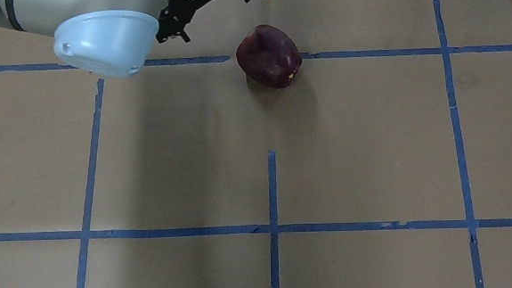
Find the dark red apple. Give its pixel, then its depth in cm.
(269, 58), 81.1 cm
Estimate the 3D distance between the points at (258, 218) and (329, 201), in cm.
9.3
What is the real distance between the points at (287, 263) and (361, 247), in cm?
9.4
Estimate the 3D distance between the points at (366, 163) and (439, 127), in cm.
11.1
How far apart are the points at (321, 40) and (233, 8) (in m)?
0.138
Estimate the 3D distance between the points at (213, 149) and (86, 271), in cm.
21.8
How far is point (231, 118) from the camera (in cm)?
85.0
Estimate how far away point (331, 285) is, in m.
0.753
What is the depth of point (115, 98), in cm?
86.9
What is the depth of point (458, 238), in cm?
76.9
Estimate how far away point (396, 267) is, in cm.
76.0
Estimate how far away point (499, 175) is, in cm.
79.8
